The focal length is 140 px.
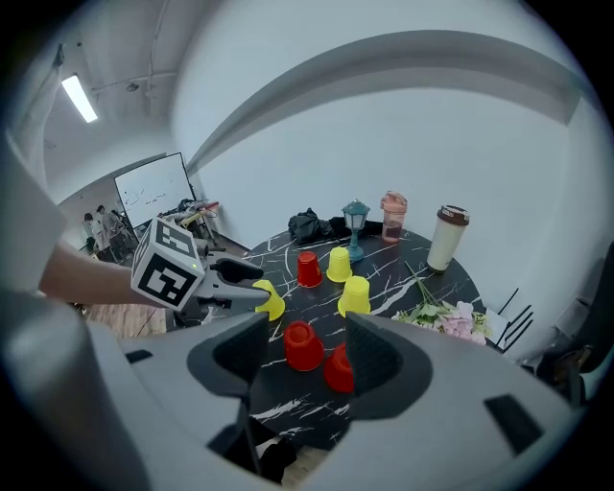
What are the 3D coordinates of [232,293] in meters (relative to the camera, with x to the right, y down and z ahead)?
(-0.100, 0.069, 0.180)

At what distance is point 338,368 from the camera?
152 millimetres

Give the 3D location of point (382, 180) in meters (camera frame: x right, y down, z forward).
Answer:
(0.346, -0.286, 0.582)

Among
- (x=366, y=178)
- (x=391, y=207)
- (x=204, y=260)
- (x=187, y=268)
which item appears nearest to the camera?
(x=187, y=268)

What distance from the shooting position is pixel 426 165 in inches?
17.15

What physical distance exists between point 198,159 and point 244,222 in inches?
58.35

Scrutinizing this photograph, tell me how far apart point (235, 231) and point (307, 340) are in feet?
6.897

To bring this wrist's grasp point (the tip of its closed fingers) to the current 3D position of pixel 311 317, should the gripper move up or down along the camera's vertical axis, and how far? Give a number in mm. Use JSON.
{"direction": "down", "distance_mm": 114}

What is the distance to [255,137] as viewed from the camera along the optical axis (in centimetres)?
92.0

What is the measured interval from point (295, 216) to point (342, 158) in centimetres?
37.5

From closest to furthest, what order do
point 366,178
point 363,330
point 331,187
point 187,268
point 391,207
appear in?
1. point 363,330
2. point 187,268
3. point 391,207
4. point 366,178
5. point 331,187

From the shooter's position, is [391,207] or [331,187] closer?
[391,207]

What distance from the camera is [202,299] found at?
160 mm

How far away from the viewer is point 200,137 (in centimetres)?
115.7

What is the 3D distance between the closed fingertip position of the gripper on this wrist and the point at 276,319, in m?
0.243

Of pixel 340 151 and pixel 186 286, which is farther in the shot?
pixel 340 151

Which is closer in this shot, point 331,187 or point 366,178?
point 366,178

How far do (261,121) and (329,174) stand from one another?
2.164 ft

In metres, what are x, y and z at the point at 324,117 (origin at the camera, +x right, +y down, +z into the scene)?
(0.093, -0.629, 0.583)

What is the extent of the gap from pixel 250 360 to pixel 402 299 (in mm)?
361

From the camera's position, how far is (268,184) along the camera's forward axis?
1.079 m

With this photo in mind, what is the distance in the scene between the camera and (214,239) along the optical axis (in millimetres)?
2540

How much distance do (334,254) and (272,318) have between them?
0.219 m

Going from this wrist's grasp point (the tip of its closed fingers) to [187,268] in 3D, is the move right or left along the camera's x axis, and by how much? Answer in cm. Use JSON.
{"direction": "left", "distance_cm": 11.4}

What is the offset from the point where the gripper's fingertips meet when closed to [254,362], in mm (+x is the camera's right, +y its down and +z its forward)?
(-24, 20, -36)

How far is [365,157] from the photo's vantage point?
57.9 centimetres

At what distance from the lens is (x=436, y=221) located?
50.2 cm
